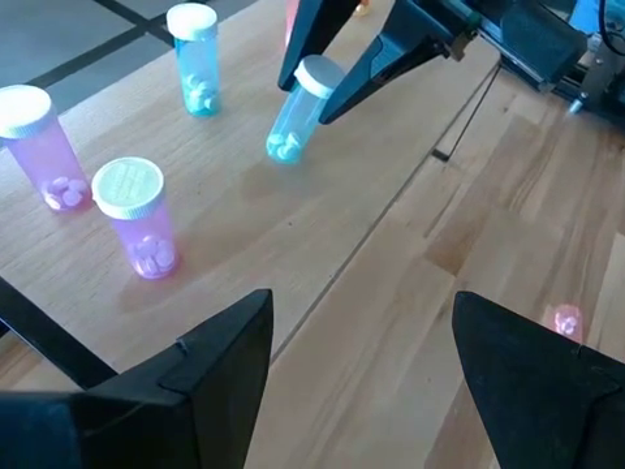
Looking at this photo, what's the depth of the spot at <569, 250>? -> 435mm
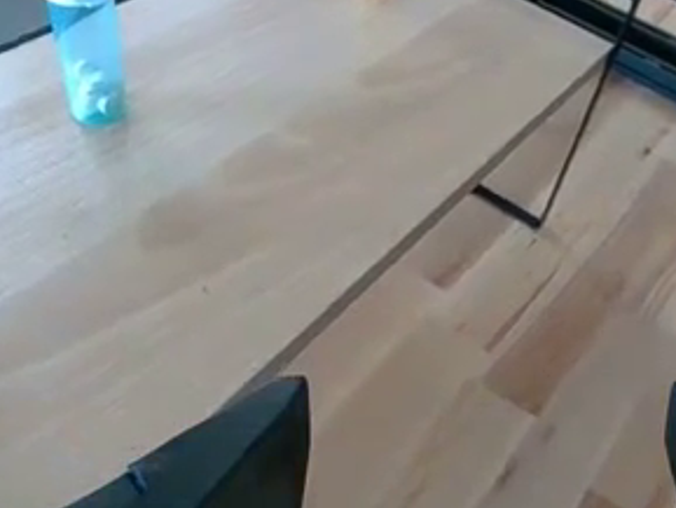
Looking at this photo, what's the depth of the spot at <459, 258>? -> 498mm
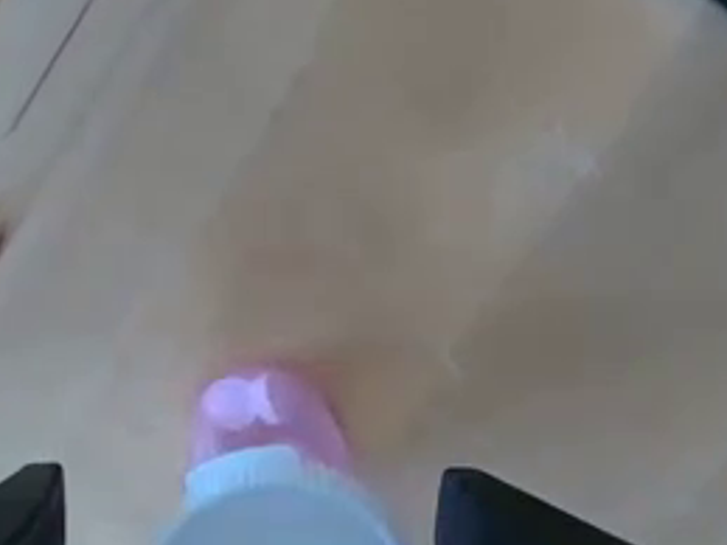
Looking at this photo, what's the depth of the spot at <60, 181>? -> 132mm
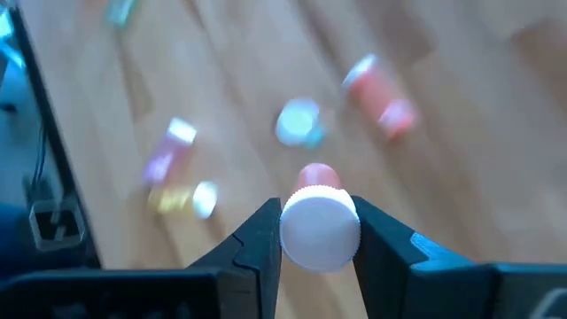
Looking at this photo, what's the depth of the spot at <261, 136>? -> 280mm
